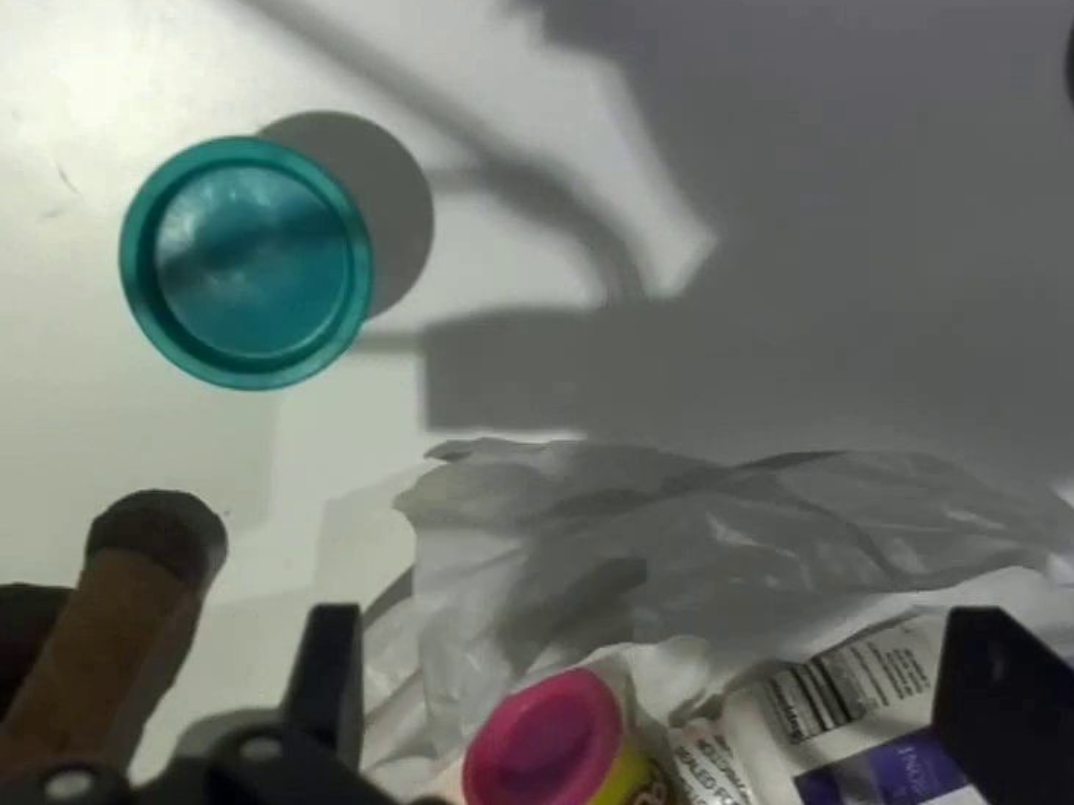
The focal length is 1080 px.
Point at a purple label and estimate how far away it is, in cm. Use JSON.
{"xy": [888, 779], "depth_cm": 28.4}
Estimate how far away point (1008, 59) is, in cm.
26.2
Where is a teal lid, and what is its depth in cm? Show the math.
Position in the image: (247, 262)
Endpoints: (119, 263), (370, 263)
Span in the image = 370 - 119 = 251 px
Actual span ~ 5.0 cm
Depth = focal length * actual span / span in the image = 1080 * 5.0 / 251 = 21.5 cm
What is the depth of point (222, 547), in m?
0.30
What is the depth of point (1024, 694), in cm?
13.7
